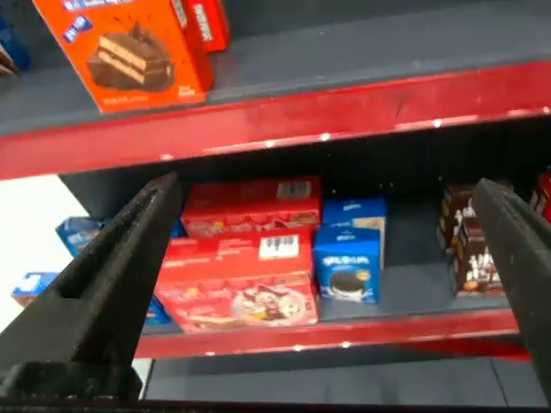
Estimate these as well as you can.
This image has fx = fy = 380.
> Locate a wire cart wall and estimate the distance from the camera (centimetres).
not in the image
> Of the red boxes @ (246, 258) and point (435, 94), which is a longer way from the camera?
the red boxes @ (246, 258)
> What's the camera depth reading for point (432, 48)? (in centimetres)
32.6 cm
